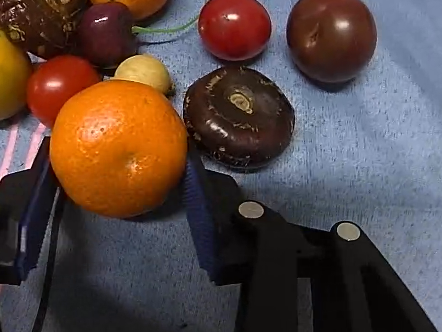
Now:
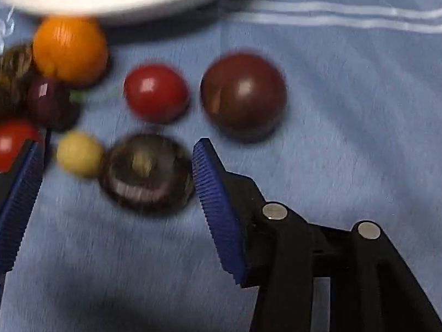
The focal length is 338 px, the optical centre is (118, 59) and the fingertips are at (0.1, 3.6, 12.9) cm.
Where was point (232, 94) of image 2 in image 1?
[330, 29]
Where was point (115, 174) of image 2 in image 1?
[212, 112]
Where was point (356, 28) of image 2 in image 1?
out of view
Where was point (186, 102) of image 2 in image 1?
[268, 38]
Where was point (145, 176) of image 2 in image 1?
[246, 114]
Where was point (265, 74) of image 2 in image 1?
[360, 11]
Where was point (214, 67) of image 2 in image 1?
[306, 0]
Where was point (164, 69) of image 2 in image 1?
out of view
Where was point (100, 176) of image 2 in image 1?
[183, 118]
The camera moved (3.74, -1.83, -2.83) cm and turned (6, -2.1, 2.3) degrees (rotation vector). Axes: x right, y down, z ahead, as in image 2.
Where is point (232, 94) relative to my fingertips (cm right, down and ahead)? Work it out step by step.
Match in image 1: (330, 29)
Lens distortion: too large to triangulate
Estimated depth ≈ 13.6 cm
Right of the camera ≈ 4.8 cm
Down from the camera ≈ 1.5 cm
From the fingertips = (right, down, depth) - fingertips = (4.8, 1.5, 13.6) - (0.1, 3.6, 12.9) = (4.7, -2.1, 0.7) cm
Is that point where the fingertips would close? no
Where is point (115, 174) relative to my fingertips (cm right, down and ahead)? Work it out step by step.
Match in image 1: (212, 112)
Lens distortion: small
Without the rotation = (212, 112) rotated by (-6, 2.1, -2.3) degrees = (231, 146)
Parallax in x = 231 - 115 = 116 px
Pixels from centre = 231 - 118 = 113 px
Depth = (focal length * move right - pixels from centre * move ahead) / parallax = (338 * 3.74 - 113 * (-2.83)) / 116 = (1264.12 - (-319.79)) / 116 = 1583.91 / 116 = 13.7 cm
Right of the camera ≈ -0.1 cm
Down from the camera ≈ 4.8 cm
From the fingertips = (right, down, depth) - fingertips = (-0.1, 4.8, 13.7) - (0.1, 3.6, 12.9) = (-0.2, 1.2, 0.8) cm
Is that point where the fingertips would close? maybe
